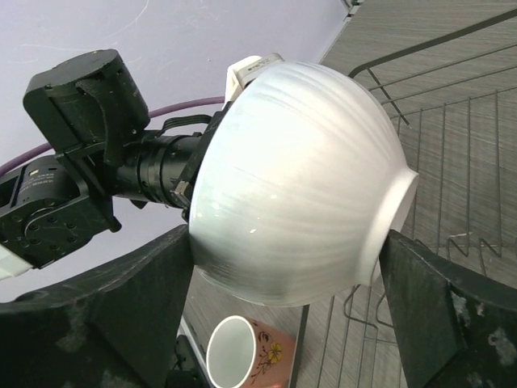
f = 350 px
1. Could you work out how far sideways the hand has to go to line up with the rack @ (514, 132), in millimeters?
262 to the right
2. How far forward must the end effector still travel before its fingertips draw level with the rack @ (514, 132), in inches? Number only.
9.1
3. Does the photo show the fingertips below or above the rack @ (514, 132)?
below
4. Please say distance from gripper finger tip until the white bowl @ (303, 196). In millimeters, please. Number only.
33
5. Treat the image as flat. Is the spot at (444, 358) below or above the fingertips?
below
